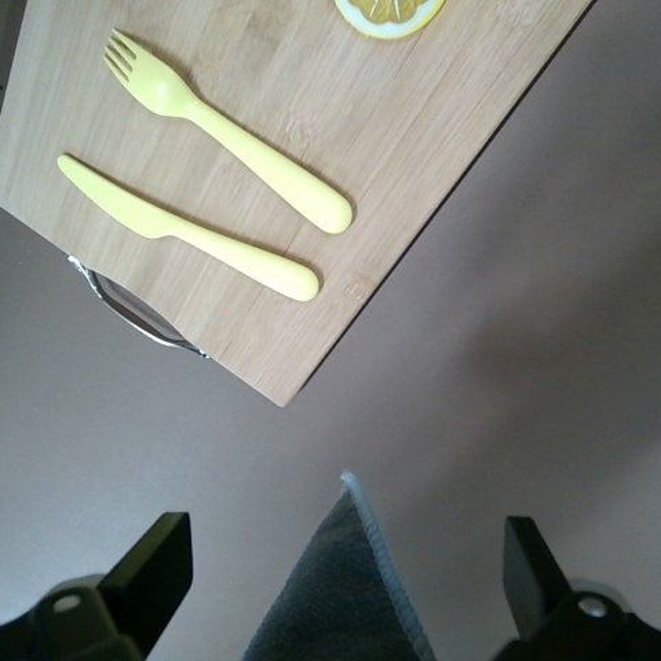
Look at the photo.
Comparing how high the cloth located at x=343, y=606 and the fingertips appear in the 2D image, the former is lower.
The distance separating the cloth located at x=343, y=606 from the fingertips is 2.4 centimeters.
